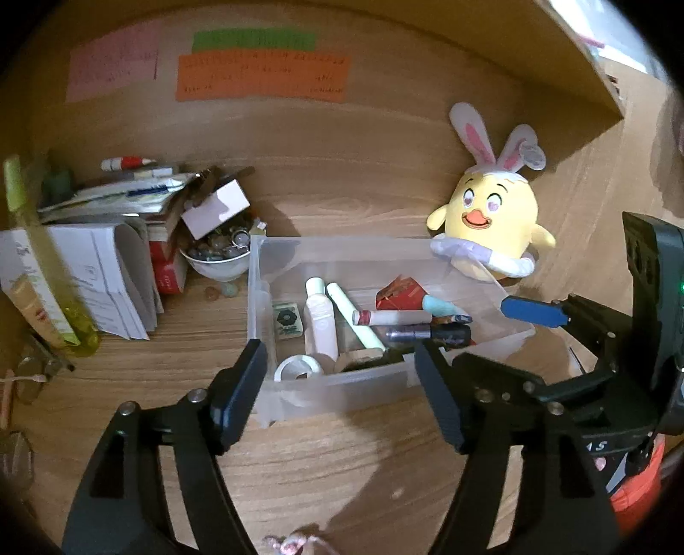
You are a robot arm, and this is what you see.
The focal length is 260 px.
<question>Depth estimate for the point at x=251, y=291, please. Use centimetres. Round it. Write numbers in words.</question>
<answer>nineteen centimetres</answer>
<question>Depth estimate for the point at x=188, y=463, please. Use centimetres. Round it. Write numbers in words.</question>
<answer>four centimetres</answer>
<question>Depth estimate for the point at x=302, y=118, please. Use centimetres. Round it. Write numbers in words.</question>
<answer>twenty-eight centimetres</answer>
<question>Depth estimate for the point at x=390, y=101, please. Use centimetres. Round it. Write numbers in words.</question>
<answer>twenty-nine centimetres</answer>
<question>Depth estimate for the point at x=527, y=96, please. Use centimetres. Round it. Write numbers in words.</question>
<answer>twenty-nine centimetres</answer>
<question>Depth estimate for the point at x=331, y=166, please. Use centimetres. Round it. Write numbers in words.</question>
<answer>thirty-three centimetres</answer>
<question>How far is the point at x=340, y=299 from where the picture was taken? Use centimetres. Round it. Write numbers in words.</question>
<answer>twenty-nine centimetres</answer>
<question>How far does the point at x=390, y=101 sit from the point at x=302, y=118? Use centimetres. Round it. Write numbers in words.</question>
<answer>twelve centimetres</answer>
